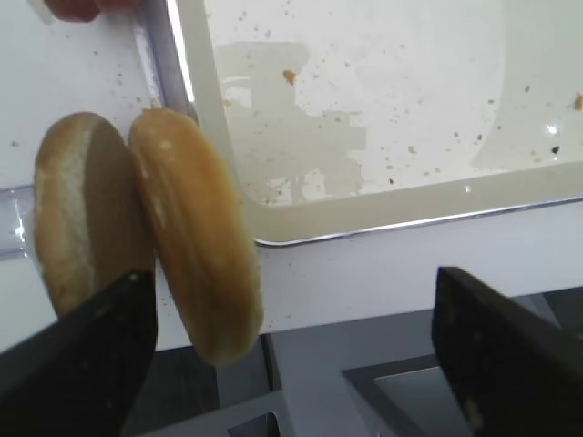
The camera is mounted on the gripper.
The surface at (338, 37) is 0 millimetres above the work surface.
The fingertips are 103 millimetres off the work surface.
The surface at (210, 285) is 93 millimetres above the work surface.
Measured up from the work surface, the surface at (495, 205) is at 23 millimetres.
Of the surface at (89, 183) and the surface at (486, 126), the surface at (486, 126) is lower.
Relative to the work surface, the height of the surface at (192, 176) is 84 millimetres.
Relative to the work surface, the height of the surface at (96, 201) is 72 millimetres.
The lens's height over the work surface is 211 millimetres.
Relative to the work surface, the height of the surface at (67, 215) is 87 millimetres.
